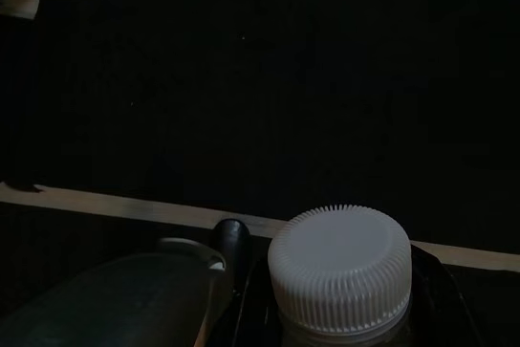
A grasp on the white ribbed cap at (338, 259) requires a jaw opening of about 2.5 centimeters.
